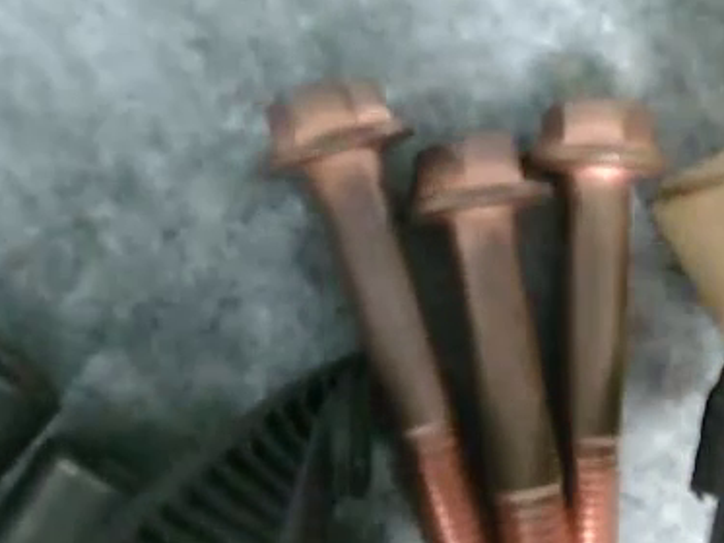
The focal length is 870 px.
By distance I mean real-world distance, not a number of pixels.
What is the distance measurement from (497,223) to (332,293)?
0.080 ft

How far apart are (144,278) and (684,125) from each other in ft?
0.258

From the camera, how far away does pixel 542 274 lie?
0.120 m

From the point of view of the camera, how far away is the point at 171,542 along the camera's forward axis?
89mm

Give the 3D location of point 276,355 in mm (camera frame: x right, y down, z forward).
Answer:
(-11, 11, 116)

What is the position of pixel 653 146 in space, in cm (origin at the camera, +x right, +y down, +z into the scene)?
(3.8, -1.6, 11.1)

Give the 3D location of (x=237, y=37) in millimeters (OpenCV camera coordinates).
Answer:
(-17, -31, 118)

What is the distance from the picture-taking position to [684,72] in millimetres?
125

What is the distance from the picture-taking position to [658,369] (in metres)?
0.122

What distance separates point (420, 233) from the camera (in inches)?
4.65

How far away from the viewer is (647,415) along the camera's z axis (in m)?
0.121

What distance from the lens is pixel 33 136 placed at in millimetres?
114

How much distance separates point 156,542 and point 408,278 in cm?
4.2

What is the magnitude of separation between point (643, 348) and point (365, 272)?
0.043m

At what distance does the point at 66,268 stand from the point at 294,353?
3.0 centimetres

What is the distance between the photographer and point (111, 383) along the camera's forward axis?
4.45 inches

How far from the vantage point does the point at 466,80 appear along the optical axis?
0.397 ft

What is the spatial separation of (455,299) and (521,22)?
0.041 m
